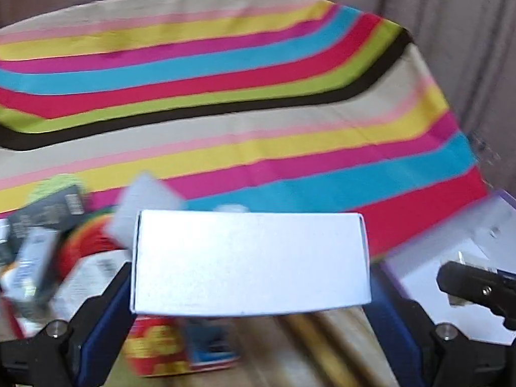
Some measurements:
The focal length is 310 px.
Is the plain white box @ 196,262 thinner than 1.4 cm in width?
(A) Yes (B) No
(B) No
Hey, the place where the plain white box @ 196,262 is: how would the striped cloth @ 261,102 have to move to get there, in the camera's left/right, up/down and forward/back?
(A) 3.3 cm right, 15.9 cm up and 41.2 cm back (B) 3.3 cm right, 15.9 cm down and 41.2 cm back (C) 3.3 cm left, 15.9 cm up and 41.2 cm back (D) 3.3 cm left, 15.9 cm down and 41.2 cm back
(D) 3.3 cm left, 15.9 cm down and 41.2 cm back
